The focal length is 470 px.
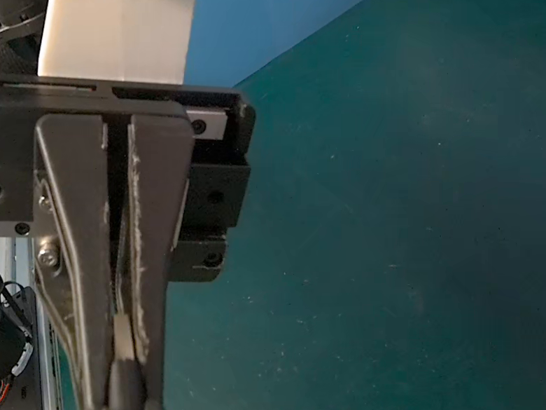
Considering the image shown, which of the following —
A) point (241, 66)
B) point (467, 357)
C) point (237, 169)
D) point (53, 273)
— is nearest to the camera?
point (53, 273)

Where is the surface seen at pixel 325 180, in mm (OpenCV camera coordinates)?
(50, -27, 563)

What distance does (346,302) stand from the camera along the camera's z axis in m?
0.450

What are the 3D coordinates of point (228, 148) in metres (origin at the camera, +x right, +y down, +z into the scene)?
(-0.015, -0.018, 0.157)

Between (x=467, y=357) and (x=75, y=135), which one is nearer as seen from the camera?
(x=75, y=135)

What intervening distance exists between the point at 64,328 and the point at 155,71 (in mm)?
76

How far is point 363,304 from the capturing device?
44.5 cm

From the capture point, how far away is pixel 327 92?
68.1 cm

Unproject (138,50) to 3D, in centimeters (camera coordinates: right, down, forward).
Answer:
(-3.9, -4.3, 13.4)

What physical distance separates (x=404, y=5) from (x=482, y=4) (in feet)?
0.337

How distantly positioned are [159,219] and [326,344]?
32.8 cm

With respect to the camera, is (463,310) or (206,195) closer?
(206,195)

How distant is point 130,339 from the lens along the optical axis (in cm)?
10.2

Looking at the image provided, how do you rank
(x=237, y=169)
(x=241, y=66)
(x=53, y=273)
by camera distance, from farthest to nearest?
(x=241, y=66)
(x=237, y=169)
(x=53, y=273)

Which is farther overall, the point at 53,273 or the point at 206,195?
the point at 206,195

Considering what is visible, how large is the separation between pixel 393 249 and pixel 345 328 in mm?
85

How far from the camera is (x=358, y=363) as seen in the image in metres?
0.410

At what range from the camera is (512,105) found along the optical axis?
0.556 metres

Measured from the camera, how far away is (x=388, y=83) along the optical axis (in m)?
0.650

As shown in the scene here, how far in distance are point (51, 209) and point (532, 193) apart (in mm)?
445

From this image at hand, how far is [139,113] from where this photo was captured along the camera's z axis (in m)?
0.135

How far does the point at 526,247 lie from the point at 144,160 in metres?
0.385

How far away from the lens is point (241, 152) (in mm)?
159
